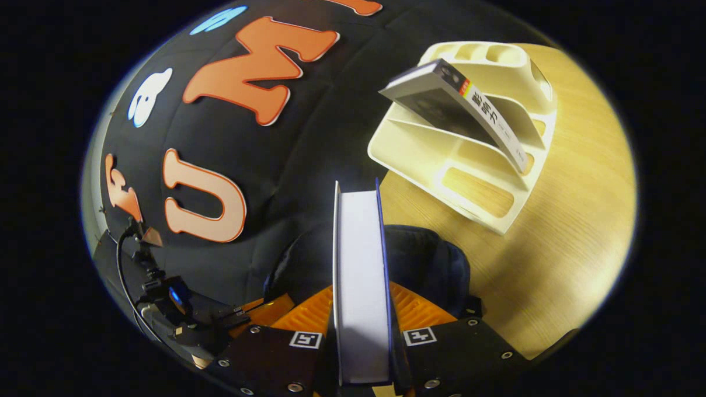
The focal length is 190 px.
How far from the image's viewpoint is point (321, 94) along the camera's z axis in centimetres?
39.4

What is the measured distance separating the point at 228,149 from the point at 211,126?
3.33 inches

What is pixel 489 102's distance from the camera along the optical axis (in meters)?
0.153

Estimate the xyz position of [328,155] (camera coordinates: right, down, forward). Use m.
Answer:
(-0.061, -0.121, 0.453)

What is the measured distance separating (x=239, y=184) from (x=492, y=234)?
0.552 m

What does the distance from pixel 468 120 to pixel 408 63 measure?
0.430 meters

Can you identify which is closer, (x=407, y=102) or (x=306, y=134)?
(x=407, y=102)

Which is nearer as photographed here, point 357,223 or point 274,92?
point 357,223

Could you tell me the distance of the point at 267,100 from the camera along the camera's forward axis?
1.154 ft

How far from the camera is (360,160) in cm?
49.1

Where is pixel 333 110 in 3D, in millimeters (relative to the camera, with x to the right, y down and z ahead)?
(-50, -251, 420)

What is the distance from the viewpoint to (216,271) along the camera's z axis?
18.06 inches

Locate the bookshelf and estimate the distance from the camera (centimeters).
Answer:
(476, 180), 29.1 centimeters

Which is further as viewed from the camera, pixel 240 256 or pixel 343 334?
pixel 240 256

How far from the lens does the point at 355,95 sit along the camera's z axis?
42.4cm

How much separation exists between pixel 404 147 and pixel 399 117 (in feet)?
0.222

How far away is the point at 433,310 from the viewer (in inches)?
3.37

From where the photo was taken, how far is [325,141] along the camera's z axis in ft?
1.437

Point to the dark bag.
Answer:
(430, 256)
